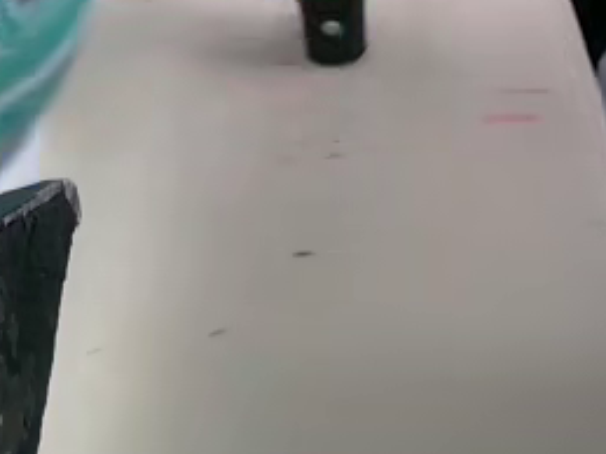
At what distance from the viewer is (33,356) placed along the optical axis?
89 mm

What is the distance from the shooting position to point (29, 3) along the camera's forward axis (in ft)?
0.796

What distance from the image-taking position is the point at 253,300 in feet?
0.863

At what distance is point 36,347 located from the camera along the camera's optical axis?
3.53 inches

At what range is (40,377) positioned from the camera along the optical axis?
91 millimetres

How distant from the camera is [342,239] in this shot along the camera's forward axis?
28.3 centimetres

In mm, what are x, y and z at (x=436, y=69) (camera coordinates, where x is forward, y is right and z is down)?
(358, 53, -62)

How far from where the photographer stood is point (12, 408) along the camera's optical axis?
83 millimetres

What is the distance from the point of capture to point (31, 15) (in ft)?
0.799

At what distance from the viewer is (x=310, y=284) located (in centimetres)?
26.8
